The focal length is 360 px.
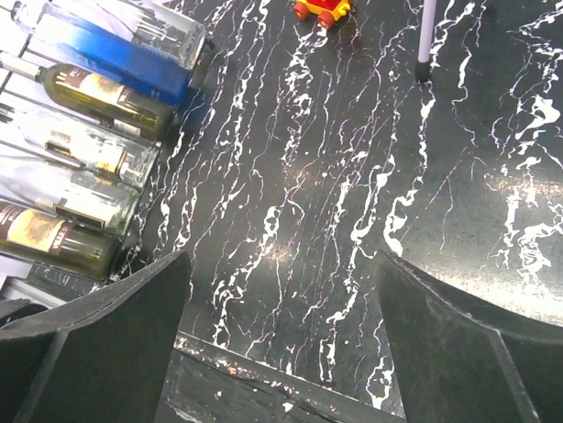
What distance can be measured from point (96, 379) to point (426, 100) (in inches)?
19.06

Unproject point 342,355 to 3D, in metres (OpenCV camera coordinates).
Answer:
(0.068, 0.160, 0.397)

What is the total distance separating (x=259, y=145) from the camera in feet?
1.87

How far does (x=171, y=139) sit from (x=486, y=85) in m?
0.52

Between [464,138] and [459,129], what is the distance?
0.042ft

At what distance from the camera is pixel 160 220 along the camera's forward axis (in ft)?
2.02

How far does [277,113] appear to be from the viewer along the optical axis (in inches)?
22.75

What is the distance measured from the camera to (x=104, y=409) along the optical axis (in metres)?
0.08

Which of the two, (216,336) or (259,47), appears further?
(259,47)

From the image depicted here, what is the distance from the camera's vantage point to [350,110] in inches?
20.20

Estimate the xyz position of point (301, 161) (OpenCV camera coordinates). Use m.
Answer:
(0.029, -0.071, 0.521)

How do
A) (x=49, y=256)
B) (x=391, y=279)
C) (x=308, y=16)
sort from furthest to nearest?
(x=308, y=16) → (x=49, y=256) → (x=391, y=279)

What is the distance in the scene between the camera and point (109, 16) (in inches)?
25.33

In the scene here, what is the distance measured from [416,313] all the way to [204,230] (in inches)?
18.97

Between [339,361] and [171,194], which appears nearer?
[339,361]

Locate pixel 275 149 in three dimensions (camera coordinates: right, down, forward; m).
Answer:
(-0.009, -0.095, 0.552)

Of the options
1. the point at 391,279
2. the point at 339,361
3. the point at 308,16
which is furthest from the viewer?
the point at 308,16

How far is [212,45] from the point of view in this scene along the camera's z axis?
2.390 feet

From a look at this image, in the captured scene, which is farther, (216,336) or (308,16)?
(308,16)

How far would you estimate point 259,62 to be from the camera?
645 mm

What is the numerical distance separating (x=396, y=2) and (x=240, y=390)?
1.963ft

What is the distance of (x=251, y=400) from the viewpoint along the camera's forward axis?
430mm

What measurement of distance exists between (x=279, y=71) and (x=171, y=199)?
28.8cm
